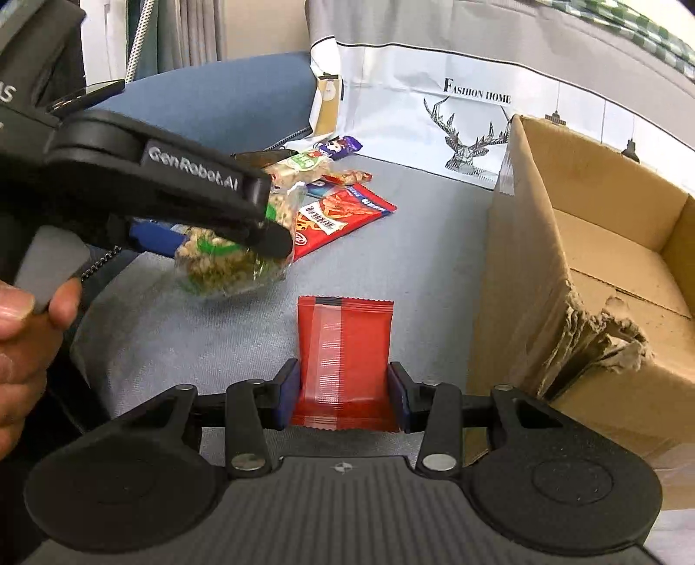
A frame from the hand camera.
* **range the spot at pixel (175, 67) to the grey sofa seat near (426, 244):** 31.0 in
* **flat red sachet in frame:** yes
